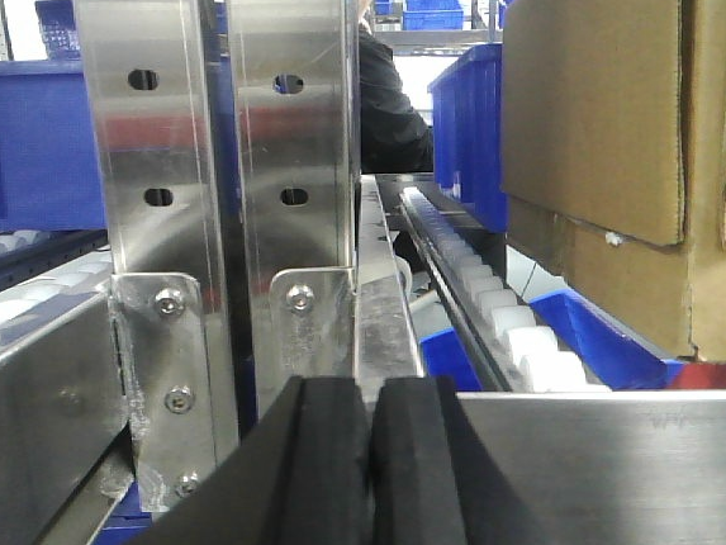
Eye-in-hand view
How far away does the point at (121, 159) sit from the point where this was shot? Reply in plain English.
The camera is separated from the point at (121, 159) by 0.263m.
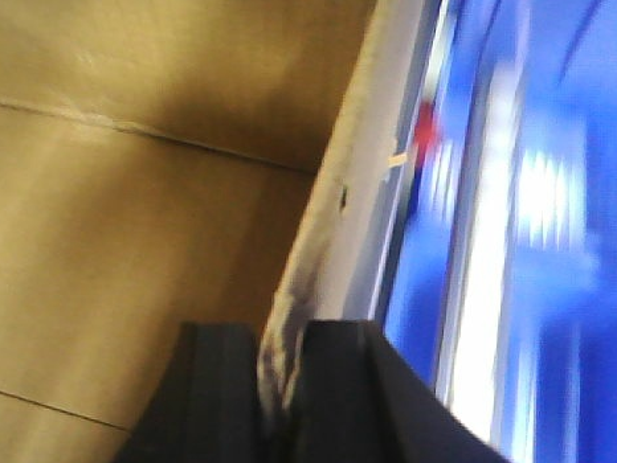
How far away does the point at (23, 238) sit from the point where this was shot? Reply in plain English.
The camera is separated from the point at (23, 238) by 0.330m.
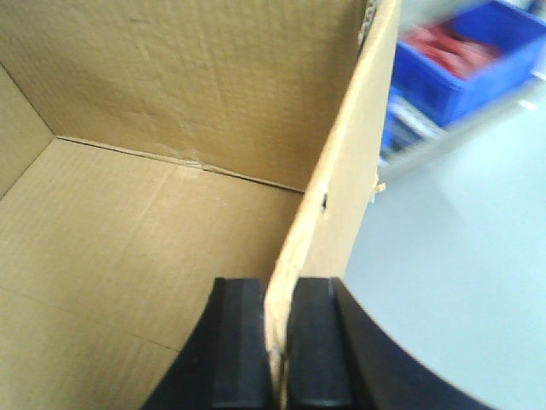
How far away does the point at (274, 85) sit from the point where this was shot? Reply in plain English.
The camera is separated from the point at (274, 85) by 0.275m.
